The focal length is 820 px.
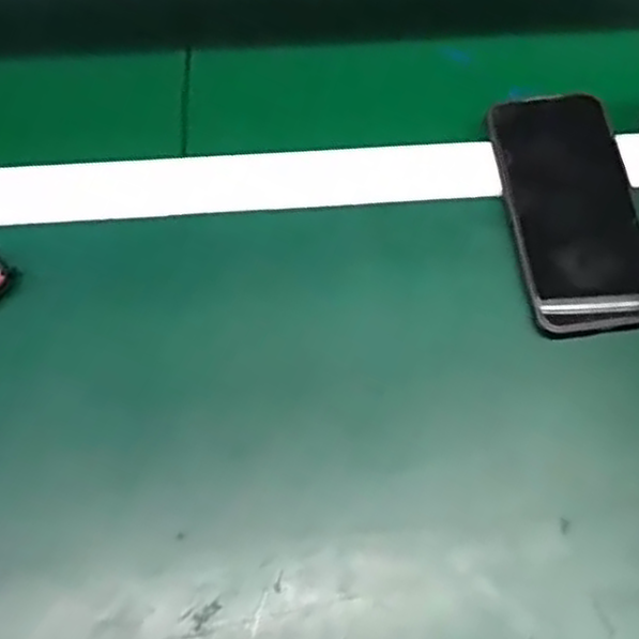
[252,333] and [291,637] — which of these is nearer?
[291,637]

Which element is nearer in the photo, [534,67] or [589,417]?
[589,417]

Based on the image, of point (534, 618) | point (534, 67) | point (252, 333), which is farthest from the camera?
point (534, 67)

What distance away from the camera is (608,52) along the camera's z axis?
1.798 ft

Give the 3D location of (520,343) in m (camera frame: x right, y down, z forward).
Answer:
(0.113, 0.013, 0.454)

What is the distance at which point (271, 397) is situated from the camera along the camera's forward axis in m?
0.46

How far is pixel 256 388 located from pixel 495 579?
15.7 cm

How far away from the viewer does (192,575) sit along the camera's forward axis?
0.43 m

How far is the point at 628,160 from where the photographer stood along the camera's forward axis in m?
0.51

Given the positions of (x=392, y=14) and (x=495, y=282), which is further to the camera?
(x=392, y=14)

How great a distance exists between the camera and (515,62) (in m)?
0.56

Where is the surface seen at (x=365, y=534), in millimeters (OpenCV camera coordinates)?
(24, 107, 426)

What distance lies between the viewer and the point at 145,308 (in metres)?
0.48

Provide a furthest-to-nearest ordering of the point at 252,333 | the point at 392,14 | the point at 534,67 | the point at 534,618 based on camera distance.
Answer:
the point at 392,14, the point at 534,67, the point at 252,333, the point at 534,618

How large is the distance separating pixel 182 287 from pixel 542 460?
222 mm

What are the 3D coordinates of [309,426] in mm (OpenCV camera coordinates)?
(-4, 56, 447)

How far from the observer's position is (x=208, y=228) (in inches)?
19.70

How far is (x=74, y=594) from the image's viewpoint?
438 millimetres

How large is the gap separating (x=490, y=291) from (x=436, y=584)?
0.16 meters

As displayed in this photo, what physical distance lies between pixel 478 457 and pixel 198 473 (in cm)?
14.6

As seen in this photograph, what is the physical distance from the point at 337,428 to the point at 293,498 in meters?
0.04

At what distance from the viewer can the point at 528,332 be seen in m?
0.46

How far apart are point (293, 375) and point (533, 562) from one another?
157 millimetres
